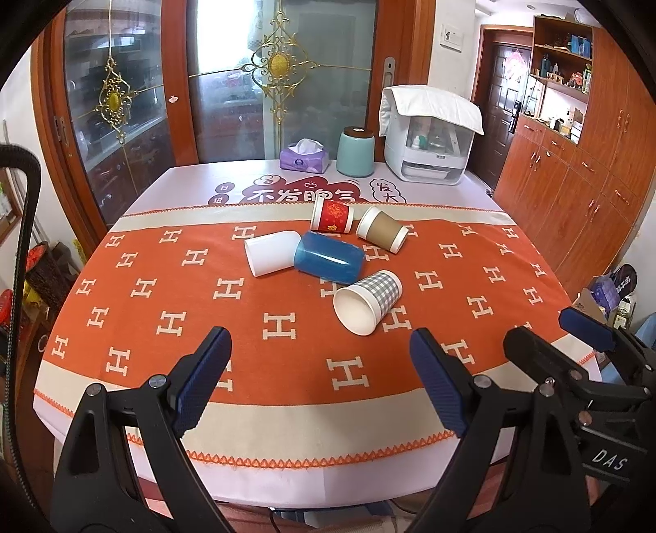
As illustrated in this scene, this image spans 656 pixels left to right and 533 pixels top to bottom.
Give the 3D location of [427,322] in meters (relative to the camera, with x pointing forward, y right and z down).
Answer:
(0.364, 0.165, 0.101)

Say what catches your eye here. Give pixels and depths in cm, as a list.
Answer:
- checked cup (368, 301): 30.7 cm
- blue cup (329, 263): 39.0 cm
- orange tablecloth (164, 295): 36.9 cm

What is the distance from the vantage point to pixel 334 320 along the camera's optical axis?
36.3 centimetres

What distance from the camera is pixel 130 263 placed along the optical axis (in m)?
0.416

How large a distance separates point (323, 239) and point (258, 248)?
105mm

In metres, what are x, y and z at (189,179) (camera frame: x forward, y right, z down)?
(0.689, -0.417, -0.246)

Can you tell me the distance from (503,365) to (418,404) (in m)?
0.169

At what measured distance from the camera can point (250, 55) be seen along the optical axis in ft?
1.875

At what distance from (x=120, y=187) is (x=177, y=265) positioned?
1245mm

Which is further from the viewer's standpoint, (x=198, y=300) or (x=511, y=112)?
(x=511, y=112)

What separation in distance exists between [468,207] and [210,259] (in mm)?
686

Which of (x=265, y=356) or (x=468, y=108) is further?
(x=468, y=108)

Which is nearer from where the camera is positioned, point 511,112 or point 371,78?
point 371,78

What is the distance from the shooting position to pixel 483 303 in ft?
1.275

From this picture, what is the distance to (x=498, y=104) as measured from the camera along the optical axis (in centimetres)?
218.1

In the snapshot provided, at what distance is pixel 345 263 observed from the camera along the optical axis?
389 mm

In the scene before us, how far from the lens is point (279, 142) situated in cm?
81.1

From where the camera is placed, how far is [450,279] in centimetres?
43.2
